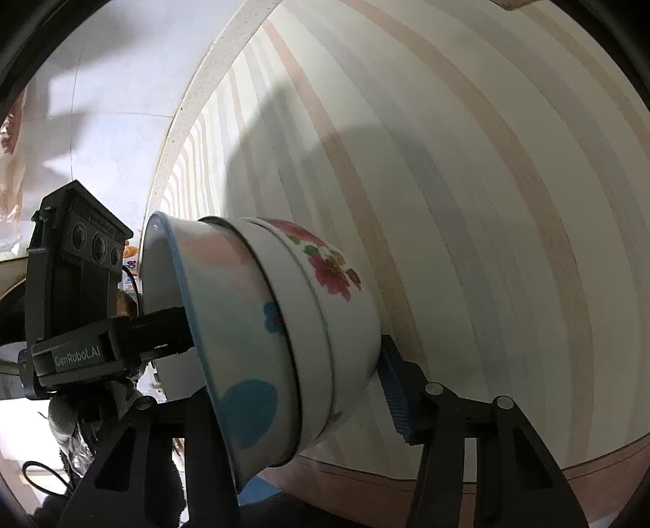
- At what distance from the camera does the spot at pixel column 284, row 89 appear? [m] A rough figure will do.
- About 0.15 m.
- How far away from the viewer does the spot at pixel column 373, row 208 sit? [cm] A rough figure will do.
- About 11 cm.
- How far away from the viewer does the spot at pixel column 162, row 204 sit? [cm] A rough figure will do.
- About 44 cm.
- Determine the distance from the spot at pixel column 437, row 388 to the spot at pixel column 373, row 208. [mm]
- About 82 mm.
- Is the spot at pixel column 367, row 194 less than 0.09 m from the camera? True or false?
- False.
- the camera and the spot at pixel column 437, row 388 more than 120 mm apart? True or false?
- False.
